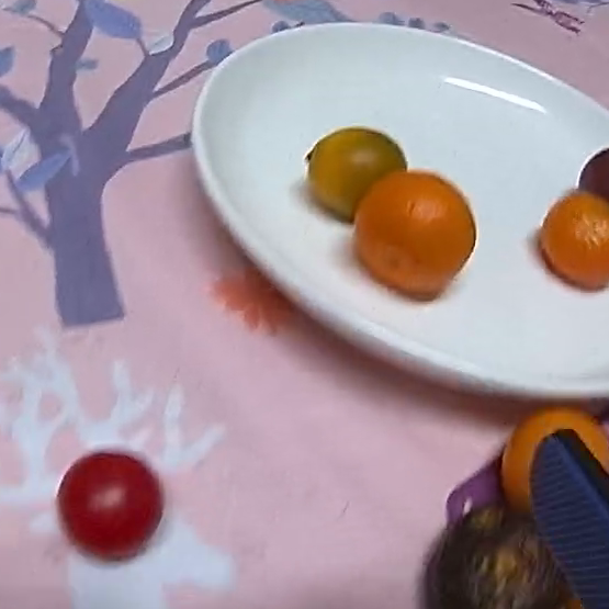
the small orange fruit near (414,220) span across (m) = 0.044
the small orange fruit near (414,220) vs the white plate near (474,115) closest = small orange fruit
the yellow-green fruit near (347,160) vs the dark red fruit near (109,497) farther = yellow-green fruit
